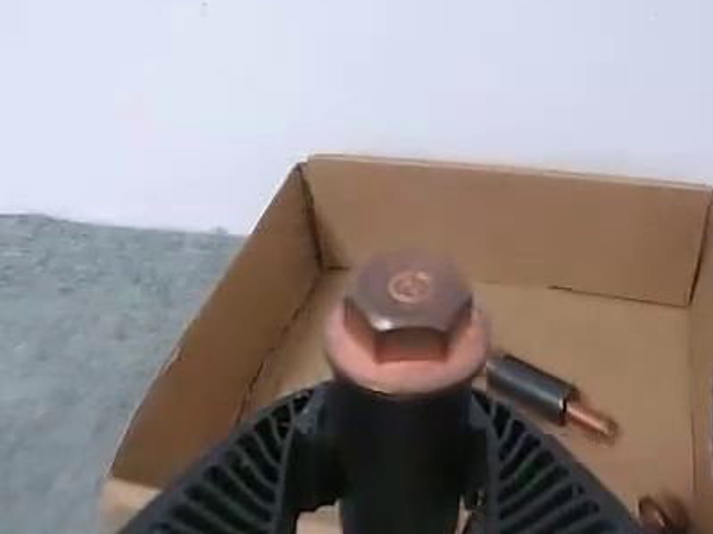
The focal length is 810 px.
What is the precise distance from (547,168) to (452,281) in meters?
0.288

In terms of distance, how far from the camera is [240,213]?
1.466 feet

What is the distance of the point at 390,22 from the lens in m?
0.356

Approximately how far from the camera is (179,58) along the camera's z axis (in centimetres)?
39.3

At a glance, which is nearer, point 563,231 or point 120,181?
point 563,231

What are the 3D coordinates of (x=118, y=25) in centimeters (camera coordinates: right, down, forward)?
(-11.1, -11.3, 39.0)

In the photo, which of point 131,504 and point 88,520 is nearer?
point 131,504

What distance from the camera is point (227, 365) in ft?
1.082

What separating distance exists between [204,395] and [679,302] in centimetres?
21.8

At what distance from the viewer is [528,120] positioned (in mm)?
371

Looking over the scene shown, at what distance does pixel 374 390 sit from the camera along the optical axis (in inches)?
4.13

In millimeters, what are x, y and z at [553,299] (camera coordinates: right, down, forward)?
(93, 15, 381)

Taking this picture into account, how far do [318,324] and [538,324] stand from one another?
0.102m

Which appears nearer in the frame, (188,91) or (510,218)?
(510,218)

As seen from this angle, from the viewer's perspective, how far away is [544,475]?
10.3cm

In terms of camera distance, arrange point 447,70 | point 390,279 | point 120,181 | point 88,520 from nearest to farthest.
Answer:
point 390,279 < point 88,520 < point 447,70 < point 120,181

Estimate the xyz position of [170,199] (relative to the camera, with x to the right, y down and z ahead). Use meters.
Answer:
(-0.101, -0.037, 0.452)

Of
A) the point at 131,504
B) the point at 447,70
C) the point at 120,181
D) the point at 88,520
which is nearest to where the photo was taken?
the point at 131,504

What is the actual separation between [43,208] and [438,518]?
0.407m

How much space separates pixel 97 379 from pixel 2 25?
0.586 feet

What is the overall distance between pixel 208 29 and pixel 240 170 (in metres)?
0.078

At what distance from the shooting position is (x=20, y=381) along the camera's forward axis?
0.374 m

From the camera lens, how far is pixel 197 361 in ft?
1.013
